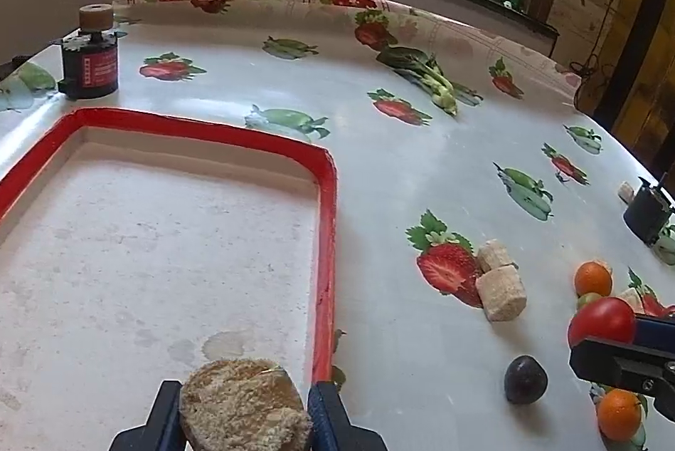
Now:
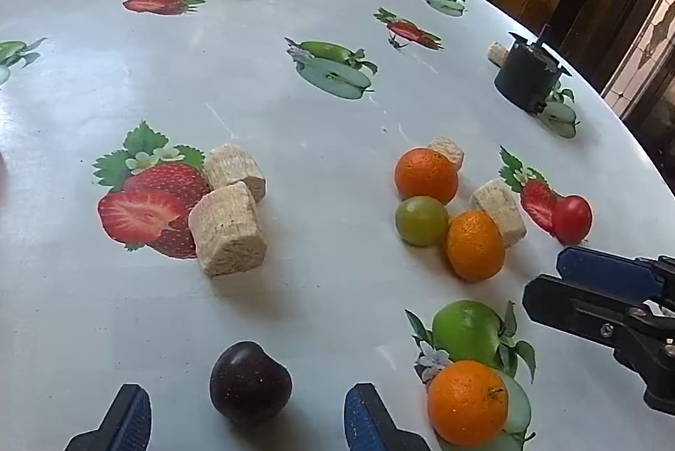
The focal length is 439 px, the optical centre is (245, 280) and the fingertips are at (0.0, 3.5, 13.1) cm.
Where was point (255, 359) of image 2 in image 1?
[533, 365]
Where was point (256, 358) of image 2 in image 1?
[533, 364]
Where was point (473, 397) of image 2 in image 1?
[627, 404]
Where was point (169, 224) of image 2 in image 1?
[461, 283]
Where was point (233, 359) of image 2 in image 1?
[520, 365]
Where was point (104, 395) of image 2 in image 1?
[443, 378]
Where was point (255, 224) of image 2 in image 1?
[524, 291]
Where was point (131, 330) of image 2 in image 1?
[453, 343]
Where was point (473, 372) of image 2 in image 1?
[626, 393]
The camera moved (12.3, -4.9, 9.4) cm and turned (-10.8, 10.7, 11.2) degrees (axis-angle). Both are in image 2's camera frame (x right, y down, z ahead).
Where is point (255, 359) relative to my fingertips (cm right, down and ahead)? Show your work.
Match in image 1: (533, 365)
Lens distortion: too large to triangulate
Depth ≈ 14.4 cm
Right of the camera = (x - centre x) · depth / focal length = (255 - 245) · 14.4 / 439 = 0.3 cm
Down from the camera = (y - centre y) · depth / focal length = (359 - 280) · 14.4 / 439 = 2.6 cm
From the fingertips = (right, down, depth) - fingertips = (0.3, 2.6, 14.4) - (0.0, 3.5, 13.1) = (0.3, -0.9, 1.3) cm
Between the fingers? no
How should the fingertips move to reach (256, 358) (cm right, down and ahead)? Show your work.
Match in image 1: (533, 364)
Lens distortion: too large to triangulate
Depth ≈ 14.4 cm
Right of the camera = (x - centre x) · depth / focal length = (256 - 245) · 14.4 / 439 = 0.4 cm
Down from the camera = (y - centre y) · depth / focal length = (358 - 280) · 14.4 / 439 = 2.6 cm
From the fingertips = (right, down, depth) - fingertips = (0.4, 2.6, 14.4) - (0.0, 3.5, 13.1) = (0.4, -0.9, 1.3) cm
Between the fingers? no
